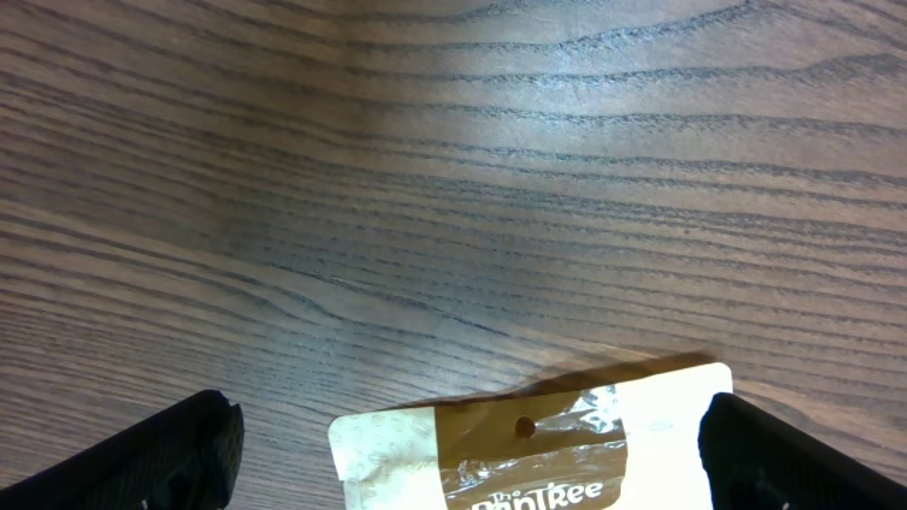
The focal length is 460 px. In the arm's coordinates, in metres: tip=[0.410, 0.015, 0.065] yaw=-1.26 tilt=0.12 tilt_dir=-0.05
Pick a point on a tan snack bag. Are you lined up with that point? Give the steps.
Tan snack bag: pixel (590, 448)
Where the gripper would land: (443, 284)
Offset right in the image ~ 0.055 m
Offset up in the image ~ -0.062 m
Image right, in the arm's axes = (cos(yaw), sin(yaw)) = (cos(-1.26), sin(-1.26)) = (0.306, -0.952)
Image up, in the arm's axes = (-sin(yaw), cos(yaw)) = (0.952, 0.306)
Move = offset right * image right + offset up * image up = 0.055 * (0.306, -0.952) + (-0.062) * (0.952, 0.306) = (-0.042, -0.071) m
Target = tip + move = (0.410, 0.015) + (-0.042, -0.071) = (0.368, -0.056) m
Length of the move = sqrt((-0.042)**2 + (-0.071)**2) = 0.082 m
Lined up (within 0.02 m)? 0.082 >= 0.02, so no
